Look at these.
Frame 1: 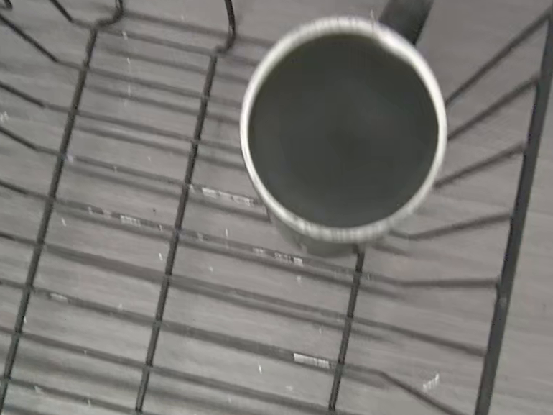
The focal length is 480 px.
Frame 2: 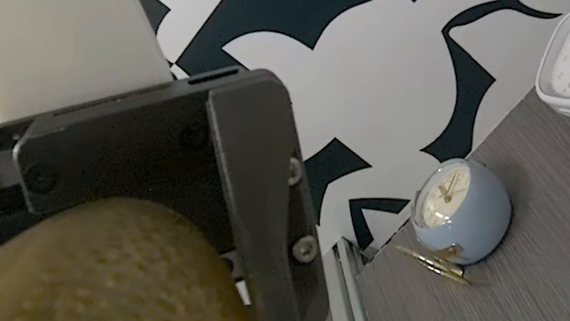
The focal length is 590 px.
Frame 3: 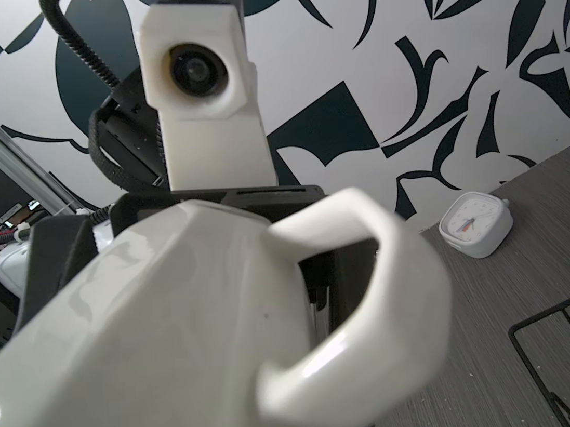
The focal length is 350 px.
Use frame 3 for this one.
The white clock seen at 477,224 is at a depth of fifty-four centimetres.
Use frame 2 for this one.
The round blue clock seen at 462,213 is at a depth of fifty-one centimetres.
